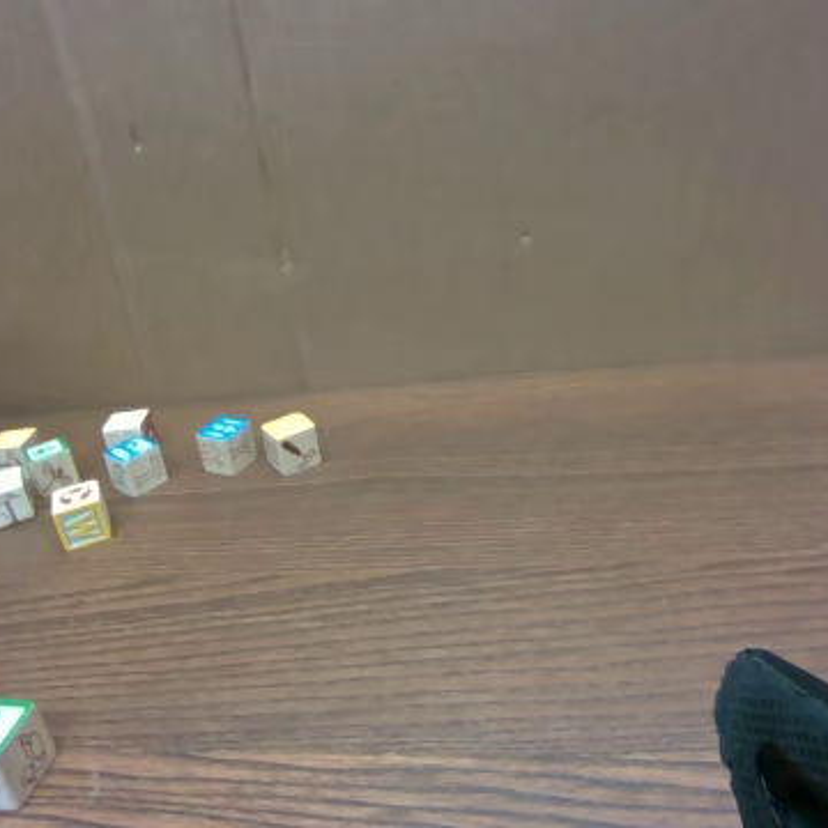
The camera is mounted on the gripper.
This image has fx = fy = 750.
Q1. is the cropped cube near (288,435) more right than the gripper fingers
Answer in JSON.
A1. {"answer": false}

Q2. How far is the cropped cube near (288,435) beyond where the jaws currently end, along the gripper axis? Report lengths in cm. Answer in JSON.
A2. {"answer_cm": 39.0}

